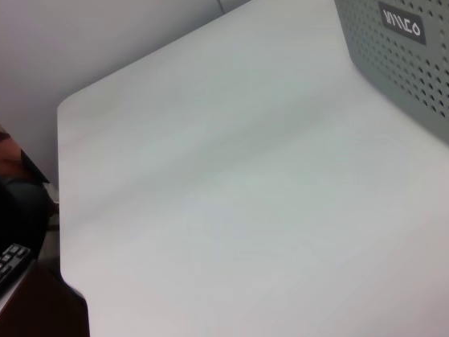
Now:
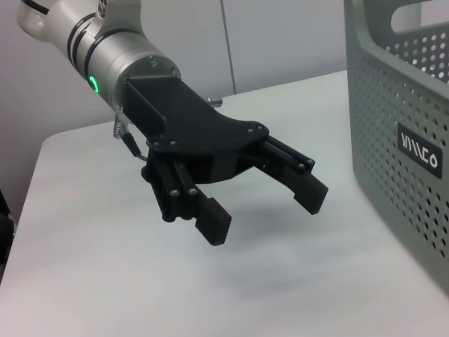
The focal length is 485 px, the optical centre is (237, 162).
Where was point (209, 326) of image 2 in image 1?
[247, 228]
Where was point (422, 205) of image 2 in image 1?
[416, 74]
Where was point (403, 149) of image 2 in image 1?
[388, 25]
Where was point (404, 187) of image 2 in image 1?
[397, 62]
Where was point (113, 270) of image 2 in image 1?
[153, 203]
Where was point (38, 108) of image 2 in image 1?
[43, 75]
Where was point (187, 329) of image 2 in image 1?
[229, 235]
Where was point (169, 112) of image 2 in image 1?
moved
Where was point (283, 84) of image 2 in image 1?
out of view
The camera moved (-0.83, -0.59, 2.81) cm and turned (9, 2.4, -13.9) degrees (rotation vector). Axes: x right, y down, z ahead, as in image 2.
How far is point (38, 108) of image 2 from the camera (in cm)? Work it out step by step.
In image 1: (43, 75)
Lens distortion: small
Without the rotation = (43, 75) rotated by (-9, -2.4, 13.9) degrees = (41, 105)
Shift in x = 41 - 38 = 3 px, too small to triangulate
Depth ≈ 71.6 cm
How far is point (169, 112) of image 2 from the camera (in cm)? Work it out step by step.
In image 1: it moved, so can't triangulate
Depth ≈ 31.7 cm
